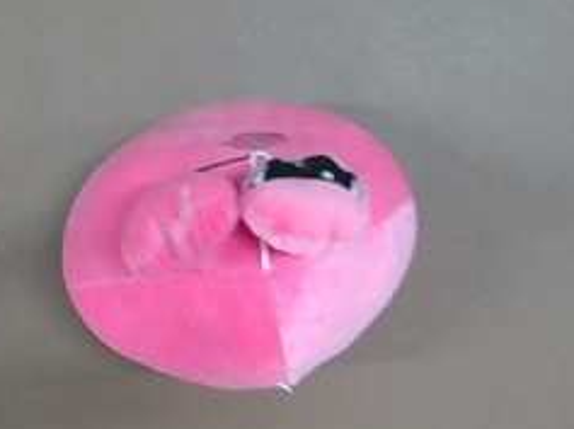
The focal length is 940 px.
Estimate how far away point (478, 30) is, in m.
0.56
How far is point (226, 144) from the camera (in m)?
0.46
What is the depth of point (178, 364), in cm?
47.2
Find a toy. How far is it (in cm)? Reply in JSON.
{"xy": [240, 241], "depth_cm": 41.7}
